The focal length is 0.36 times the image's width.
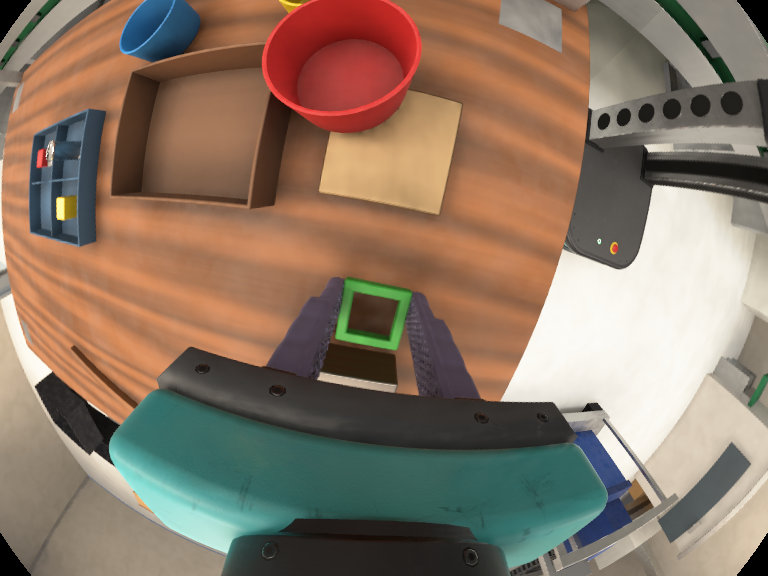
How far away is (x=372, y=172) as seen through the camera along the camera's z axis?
179mm

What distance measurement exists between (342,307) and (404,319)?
47mm

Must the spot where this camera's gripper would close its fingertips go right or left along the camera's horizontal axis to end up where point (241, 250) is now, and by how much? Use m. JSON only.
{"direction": "left", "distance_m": 0.115}

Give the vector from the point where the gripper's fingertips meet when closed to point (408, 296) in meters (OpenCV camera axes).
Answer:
(0.024, -0.003, -0.011)

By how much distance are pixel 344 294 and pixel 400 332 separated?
51 millimetres

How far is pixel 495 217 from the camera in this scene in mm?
203

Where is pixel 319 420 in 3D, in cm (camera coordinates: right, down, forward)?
(-1.6, 3.2, 6.1)

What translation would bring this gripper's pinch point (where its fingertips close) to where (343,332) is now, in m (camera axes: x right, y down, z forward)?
(-0.025, 0.025, -0.002)

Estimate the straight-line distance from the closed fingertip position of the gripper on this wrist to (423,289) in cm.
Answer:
4.2

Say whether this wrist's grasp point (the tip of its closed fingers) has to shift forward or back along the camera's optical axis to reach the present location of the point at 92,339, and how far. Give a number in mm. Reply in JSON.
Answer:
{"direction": "forward", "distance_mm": 38}

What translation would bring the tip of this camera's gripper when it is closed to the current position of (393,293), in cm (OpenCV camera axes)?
(1.3, -0.5, -1.2)

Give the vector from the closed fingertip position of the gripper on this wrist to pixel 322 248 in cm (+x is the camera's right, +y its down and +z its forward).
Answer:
(-4.2, -4.0, 0.3)

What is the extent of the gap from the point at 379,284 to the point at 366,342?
47 mm

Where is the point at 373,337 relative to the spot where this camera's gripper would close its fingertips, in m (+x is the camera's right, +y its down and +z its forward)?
(-0.002, 0.029, 0.001)

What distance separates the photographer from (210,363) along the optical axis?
2.68 inches

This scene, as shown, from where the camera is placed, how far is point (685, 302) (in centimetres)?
118.0

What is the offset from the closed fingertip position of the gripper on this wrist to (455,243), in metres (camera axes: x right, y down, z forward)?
(0.063, -0.044, 0.003)

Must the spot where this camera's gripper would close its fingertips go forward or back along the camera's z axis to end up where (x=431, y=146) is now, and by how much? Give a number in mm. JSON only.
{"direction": "back", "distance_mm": 35}

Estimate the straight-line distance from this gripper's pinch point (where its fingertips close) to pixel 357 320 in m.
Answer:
0.034

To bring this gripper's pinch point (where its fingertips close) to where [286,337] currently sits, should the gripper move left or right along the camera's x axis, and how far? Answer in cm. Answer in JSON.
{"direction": "left", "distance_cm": 3.6}
